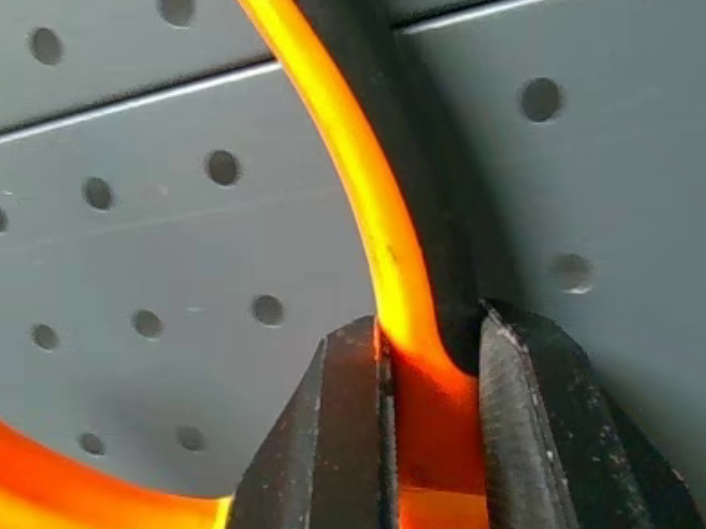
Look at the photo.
In this image, which is closer: the spot at <443, 126> or the spot at <272, 360>?
Answer: That would be the spot at <443, 126>.
I want to know how far the spot at <53, 340> is from the spot at <701, 74>.
Answer: The distance is about 12.2 cm.
Could you check which is nearer to the camera, the spot at <415, 90> or the spot at <53, 340>?
Answer: The spot at <415, 90> is in front.
